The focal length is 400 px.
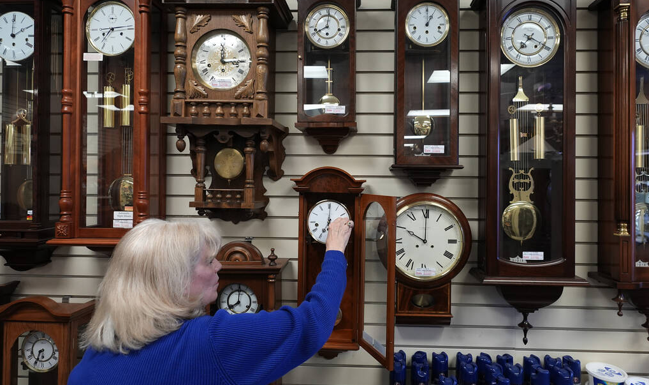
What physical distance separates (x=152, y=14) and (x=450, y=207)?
1.90 m

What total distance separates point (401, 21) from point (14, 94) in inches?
82.7

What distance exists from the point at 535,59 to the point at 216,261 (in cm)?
180

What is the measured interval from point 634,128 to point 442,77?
3.14 ft

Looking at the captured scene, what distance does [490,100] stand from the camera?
1948 millimetres

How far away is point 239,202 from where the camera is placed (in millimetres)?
2031

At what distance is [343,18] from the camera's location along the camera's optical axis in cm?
201

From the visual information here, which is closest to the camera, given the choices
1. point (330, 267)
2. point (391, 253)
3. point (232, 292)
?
point (330, 267)

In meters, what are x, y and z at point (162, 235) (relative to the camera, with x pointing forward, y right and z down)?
(1.23, -0.49, 0.13)

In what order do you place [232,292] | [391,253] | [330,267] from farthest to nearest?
[232,292] > [391,253] > [330,267]

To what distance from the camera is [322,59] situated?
2060mm

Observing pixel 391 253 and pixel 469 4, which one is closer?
pixel 391 253

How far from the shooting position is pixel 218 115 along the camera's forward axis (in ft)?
6.36

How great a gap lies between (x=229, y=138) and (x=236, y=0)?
659mm

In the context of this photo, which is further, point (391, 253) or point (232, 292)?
point (232, 292)

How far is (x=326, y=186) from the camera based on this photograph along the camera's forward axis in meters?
1.98

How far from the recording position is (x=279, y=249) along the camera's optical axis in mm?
2277

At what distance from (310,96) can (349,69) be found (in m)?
0.24

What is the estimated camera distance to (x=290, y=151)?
2.27m

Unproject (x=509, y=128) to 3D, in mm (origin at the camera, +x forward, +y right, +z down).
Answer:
(1982, 931, -324)

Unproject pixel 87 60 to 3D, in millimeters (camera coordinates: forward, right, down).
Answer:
(2103, -1202, -667)

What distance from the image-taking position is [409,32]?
201 centimetres
